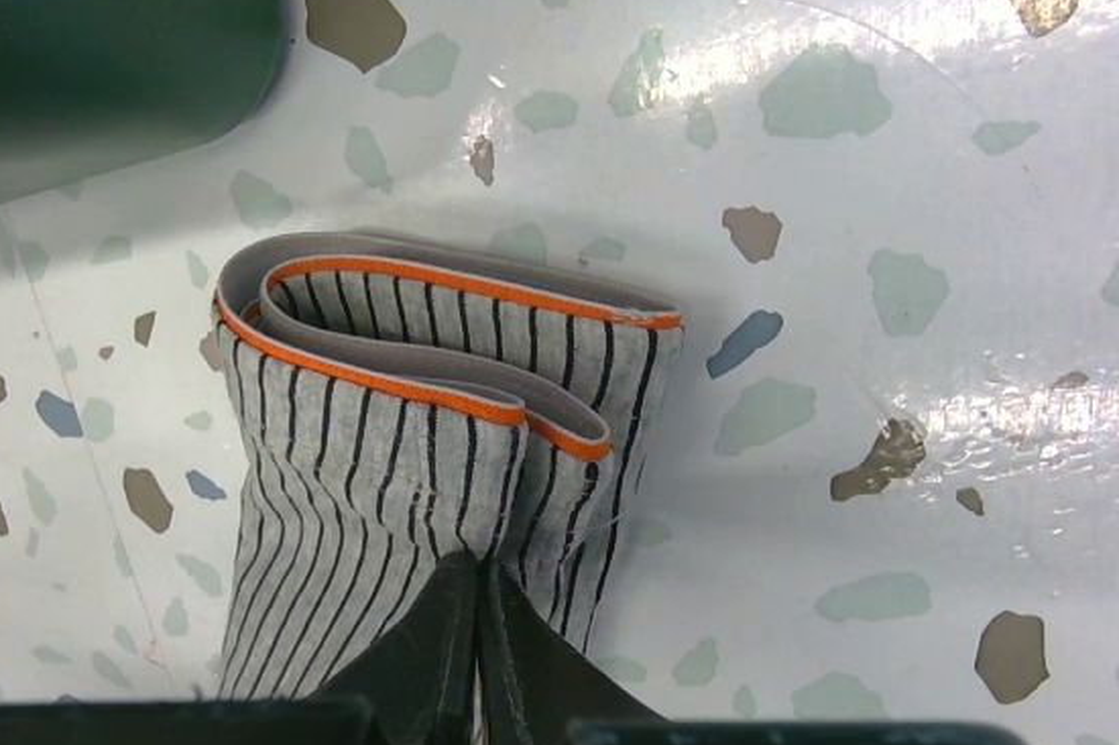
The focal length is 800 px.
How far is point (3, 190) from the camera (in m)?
0.155
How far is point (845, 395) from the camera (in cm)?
14.5
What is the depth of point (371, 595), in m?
0.160
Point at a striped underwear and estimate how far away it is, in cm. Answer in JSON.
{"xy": [438, 402], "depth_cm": 13.2}
